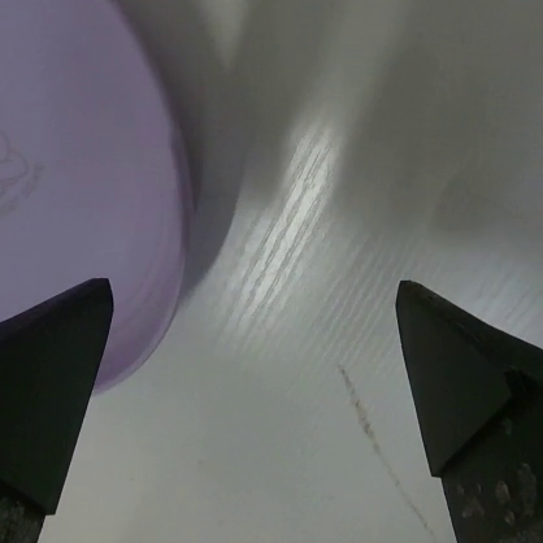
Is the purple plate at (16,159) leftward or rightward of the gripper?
Left.
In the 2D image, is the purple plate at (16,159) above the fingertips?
Yes.
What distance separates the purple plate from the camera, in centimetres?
About 20.0 cm.
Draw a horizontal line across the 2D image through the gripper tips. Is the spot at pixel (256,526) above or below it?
Below.
